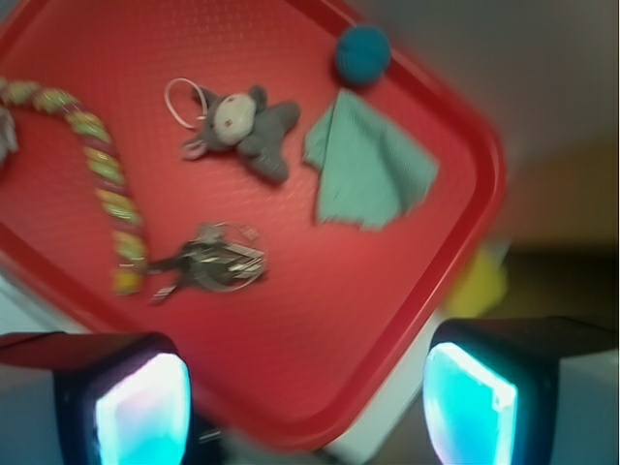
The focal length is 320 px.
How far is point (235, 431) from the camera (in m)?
0.239
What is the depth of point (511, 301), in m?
0.244
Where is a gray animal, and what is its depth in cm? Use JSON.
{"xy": [239, 120], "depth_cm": 19.9}
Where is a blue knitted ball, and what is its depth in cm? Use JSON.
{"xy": [362, 48], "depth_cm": 22.6}
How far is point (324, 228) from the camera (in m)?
0.253
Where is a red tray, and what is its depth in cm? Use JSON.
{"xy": [289, 354], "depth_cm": 25.1}
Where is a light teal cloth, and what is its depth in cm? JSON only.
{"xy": [378, 173], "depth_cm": 24.9}
